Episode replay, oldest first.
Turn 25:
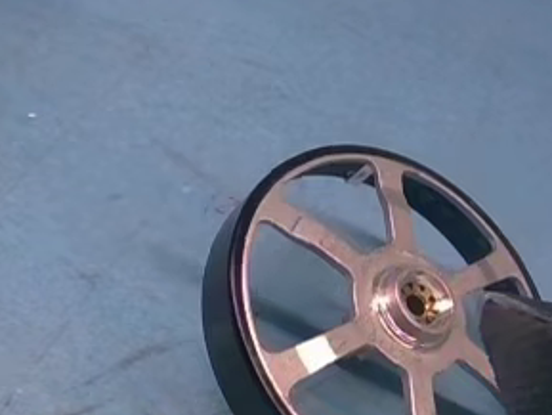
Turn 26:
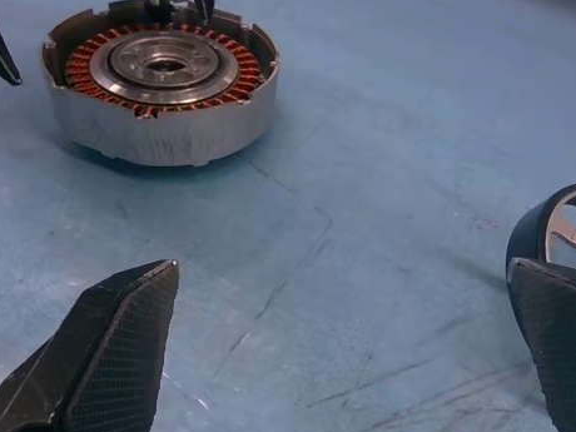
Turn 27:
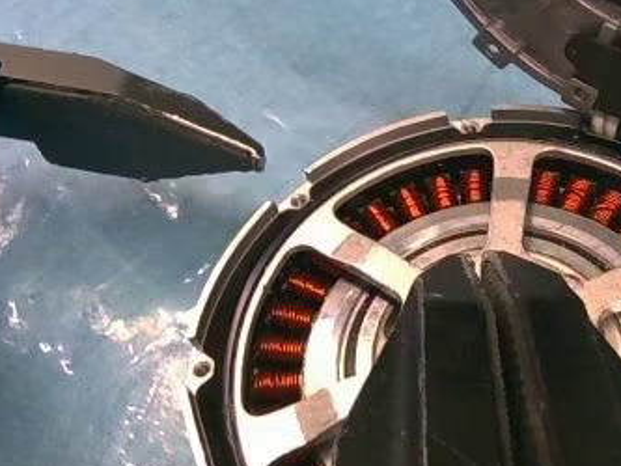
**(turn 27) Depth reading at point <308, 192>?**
Around 129 mm.

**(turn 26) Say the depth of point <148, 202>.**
Around 194 mm.

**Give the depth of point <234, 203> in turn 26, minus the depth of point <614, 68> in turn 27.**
86 mm.

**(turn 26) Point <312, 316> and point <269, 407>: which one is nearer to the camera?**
Point <269, 407>.

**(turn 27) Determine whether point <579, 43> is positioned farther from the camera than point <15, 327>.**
No.

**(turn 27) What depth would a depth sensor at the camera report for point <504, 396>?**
Around 68 mm.

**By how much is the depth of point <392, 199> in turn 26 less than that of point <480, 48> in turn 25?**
116 mm.

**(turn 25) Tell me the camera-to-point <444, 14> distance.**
Around 346 mm.

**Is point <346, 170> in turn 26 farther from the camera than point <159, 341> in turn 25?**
Yes.

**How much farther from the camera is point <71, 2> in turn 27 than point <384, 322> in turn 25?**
82 mm.

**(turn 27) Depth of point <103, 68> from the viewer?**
Around 158 mm.

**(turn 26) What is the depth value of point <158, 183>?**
Around 202 mm.

